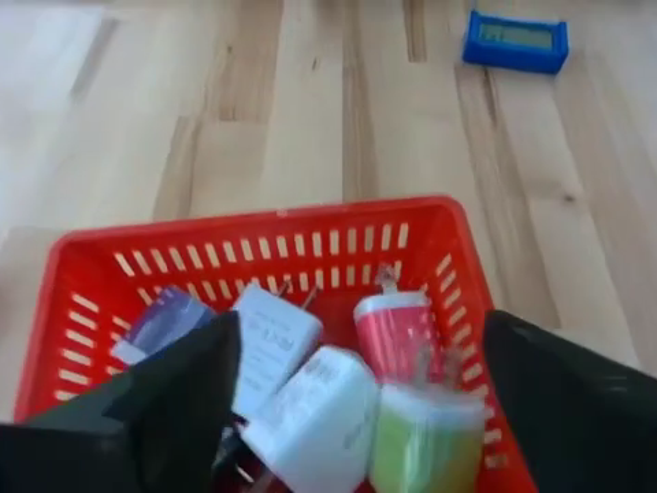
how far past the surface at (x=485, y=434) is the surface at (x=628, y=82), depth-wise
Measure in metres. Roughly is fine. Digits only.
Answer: 0.13
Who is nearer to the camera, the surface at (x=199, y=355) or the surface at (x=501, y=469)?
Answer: surface at (x=199, y=355)
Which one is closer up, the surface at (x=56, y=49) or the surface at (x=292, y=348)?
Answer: surface at (x=292, y=348)
